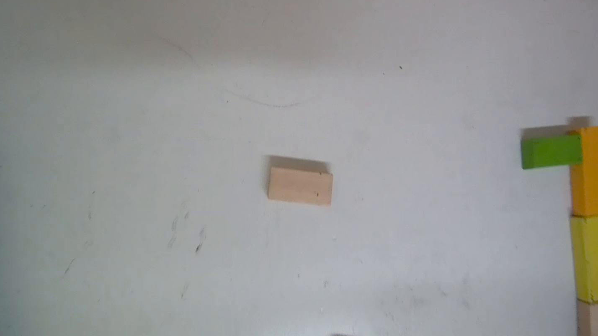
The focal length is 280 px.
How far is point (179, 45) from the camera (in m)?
0.25
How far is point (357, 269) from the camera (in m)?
0.28
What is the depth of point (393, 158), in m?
0.28
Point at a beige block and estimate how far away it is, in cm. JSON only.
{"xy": [307, 187], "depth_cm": 25.5}
